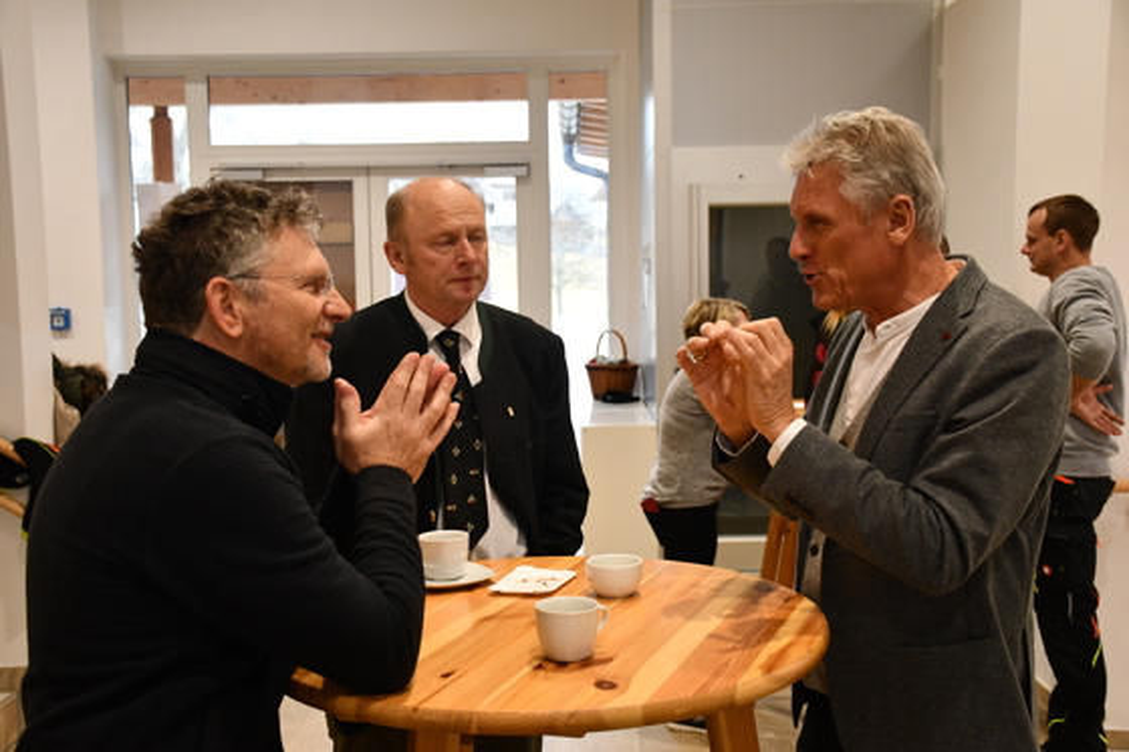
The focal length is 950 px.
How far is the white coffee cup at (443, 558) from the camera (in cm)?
164.9
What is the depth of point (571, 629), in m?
1.28
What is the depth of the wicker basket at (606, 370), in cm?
523.8
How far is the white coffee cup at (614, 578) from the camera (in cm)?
159.0
